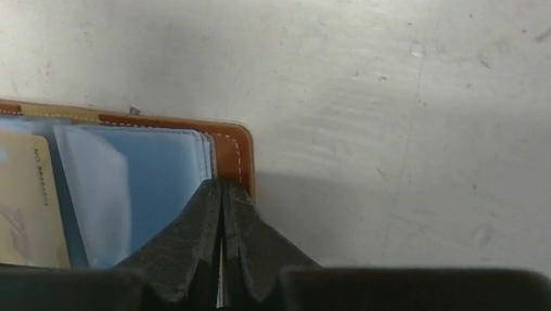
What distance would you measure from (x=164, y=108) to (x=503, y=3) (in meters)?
0.101

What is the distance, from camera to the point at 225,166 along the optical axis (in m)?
0.149

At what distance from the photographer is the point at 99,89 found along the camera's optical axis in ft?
0.535

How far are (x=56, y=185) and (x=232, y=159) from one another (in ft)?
0.254

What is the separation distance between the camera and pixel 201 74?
0.144 meters

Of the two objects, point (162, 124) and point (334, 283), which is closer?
point (334, 283)

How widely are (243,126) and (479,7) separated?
0.231ft

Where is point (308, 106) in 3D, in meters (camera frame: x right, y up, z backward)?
(0.009, 0.014, -0.133)

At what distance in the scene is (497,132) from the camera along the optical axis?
4.58 inches

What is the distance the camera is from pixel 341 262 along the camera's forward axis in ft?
0.483

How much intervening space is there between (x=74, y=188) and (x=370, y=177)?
110 millimetres

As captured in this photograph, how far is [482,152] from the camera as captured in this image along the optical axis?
119 mm

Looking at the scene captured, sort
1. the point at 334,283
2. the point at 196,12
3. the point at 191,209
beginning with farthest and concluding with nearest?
1. the point at 196,12
2. the point at 191,209
3. the point at 334,283

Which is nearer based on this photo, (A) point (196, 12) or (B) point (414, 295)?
(B) point (414, 295)

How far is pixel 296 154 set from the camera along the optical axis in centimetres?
14.0

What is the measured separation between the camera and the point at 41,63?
171 millimetres

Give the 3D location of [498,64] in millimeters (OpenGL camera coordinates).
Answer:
(50, 21, -111)

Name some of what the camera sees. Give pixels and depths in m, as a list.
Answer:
- table [479,37]: 0.110 m
